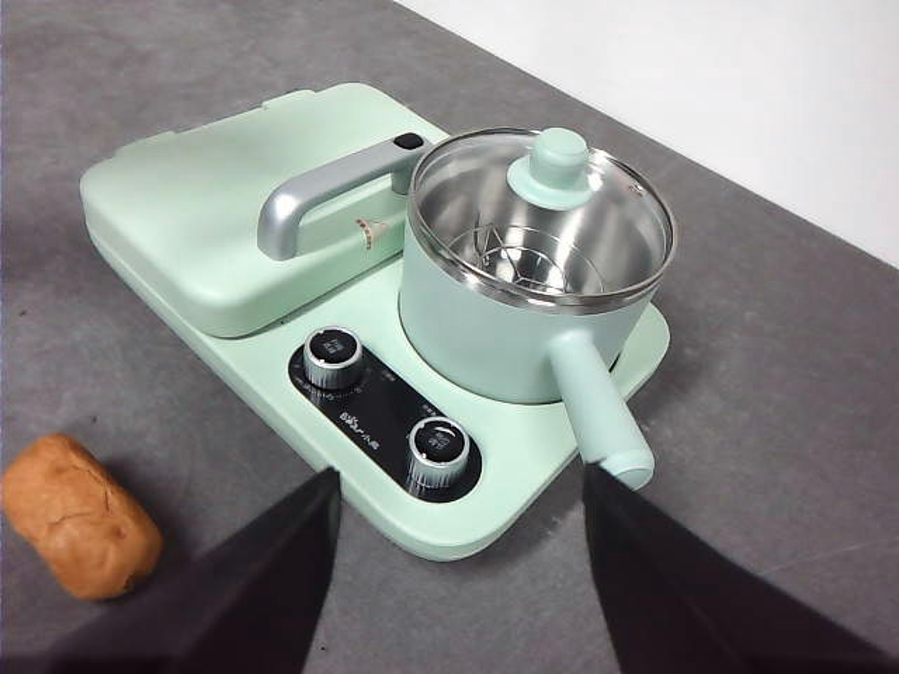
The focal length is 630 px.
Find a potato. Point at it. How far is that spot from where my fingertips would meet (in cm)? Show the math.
Where the fingertips would meet: pixel (465, 487), depth ≈ 12.3 cm
Potato: pixel (79, 514), depth ≈ 30.3 cm
Ahead = object depth − fingertip depth = 30.3 − 12.3 = 18.0 cm
Right of the fingertips ≈ -18.2 cm
Down from the fingertips ≈ 5.6 cm
Total distance = √(ahead² + right² + down²) = √(18.0² + (-18.2)² + 5.6²) = 26.2 cm
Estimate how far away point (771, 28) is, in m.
0.61
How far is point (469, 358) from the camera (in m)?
0.36
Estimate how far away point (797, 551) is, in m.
0.40
